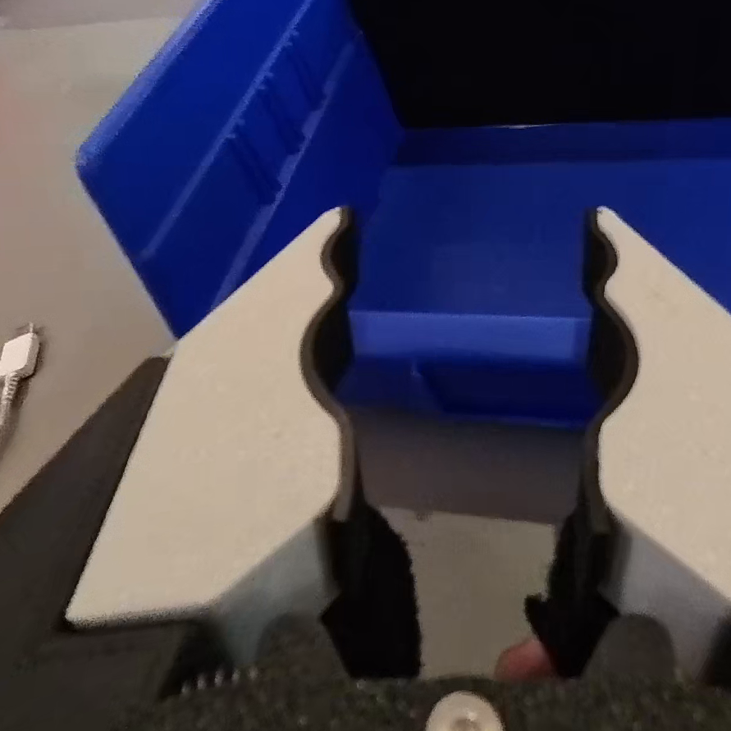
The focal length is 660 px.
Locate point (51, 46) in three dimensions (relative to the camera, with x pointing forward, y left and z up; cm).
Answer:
(44.5, 19.8, 21.0)

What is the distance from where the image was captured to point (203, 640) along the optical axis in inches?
2.72

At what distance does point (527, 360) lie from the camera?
0.14 meters

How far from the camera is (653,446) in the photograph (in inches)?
2.96

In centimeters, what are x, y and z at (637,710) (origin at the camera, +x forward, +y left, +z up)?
(5.2, -2.1, -2.6)

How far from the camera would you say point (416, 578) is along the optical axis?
0.18 m

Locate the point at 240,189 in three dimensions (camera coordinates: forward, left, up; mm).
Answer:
(193, 34, 52)

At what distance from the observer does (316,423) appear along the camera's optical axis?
0.09 m

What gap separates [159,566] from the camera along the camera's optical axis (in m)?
0.07

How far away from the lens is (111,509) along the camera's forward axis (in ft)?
0.26

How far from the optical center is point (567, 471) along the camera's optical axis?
0.605 ft

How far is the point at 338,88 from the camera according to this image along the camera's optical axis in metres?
0.23
